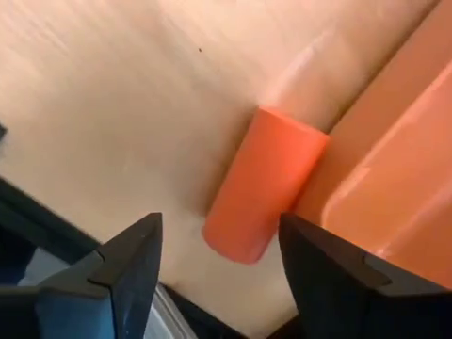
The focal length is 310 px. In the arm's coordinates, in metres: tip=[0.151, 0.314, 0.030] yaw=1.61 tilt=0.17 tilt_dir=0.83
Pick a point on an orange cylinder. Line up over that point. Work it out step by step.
Orange cylinder: at (264, 185)
Where the gripper would land: (212, 193)
Offset right in the image ≈ 0.017 m
Offset up in the image ≈ 0.009 m
Image right, in the arm's axes = (cos(yaw), sin(yaw)) = (cos(1.61), sin(1.61)) = (-0.039, 0.999)
Image up, in the arm's axes = (-sin(yaw), cos(yaw)) = (-0.999, -0.039)
Move = offset right × image right + offset up × image up = 0.017 × (-0.039, 0.999) + 0.009 × (-0.999, -0.039) = (-0.010, 0.017) m
Target = tip + move = (0.151, 0.314) + (-0.010, 0.017) = (0.141, 0.331) m
Length of the move = √((-0.010)² + 0.017²) = 0.01972 m
Lined up before the move (within 0.02 m)? 0.01972 < 0.02, so yes
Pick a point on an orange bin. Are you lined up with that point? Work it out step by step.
Orange bin: at (416, 179)
Where the gripper would land: (212, 193)
Offset right in the image ≈ 0.103 m
Offset up in the image ≈ -0.005 m (as if seen from straight overhead; perspective puts the point's pixel above the landing spot)
Image right, in the arm's axes = (cos(yaw), sin(yaw)) = (cos(1.61), sin(1.61)) = (-0.039, 0.999)
Image up, in the arm's axes = (-sin(yaw), cos(yaw)) = (-0.999, -0.039)
Move = offset right × image right + offset up × image up = 0.103 × (-0.039, 0.999) + (-0.005) × (-0.999, -0.039) = (0.001, 0.103) m
Target = tip + move = (0.151, 0.314) + (0.001, 0.103) = (0.152, 0.417) m
Length of the move = √(0.001² + 0.103²) = 0.103 m
Lined up (within 0.02 m)? 0.103 ≥ 0.02, so no
